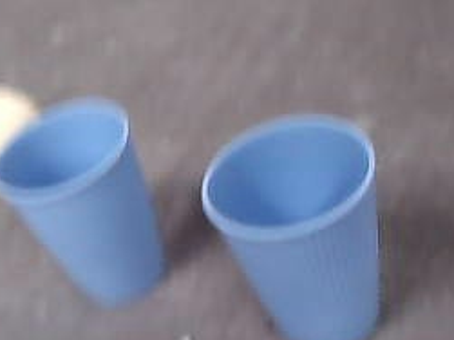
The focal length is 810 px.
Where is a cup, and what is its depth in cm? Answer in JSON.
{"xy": [288, 192], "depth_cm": 42.9}
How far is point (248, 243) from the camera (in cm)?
36.5
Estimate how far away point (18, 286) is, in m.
0.546
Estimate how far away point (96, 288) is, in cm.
49.5
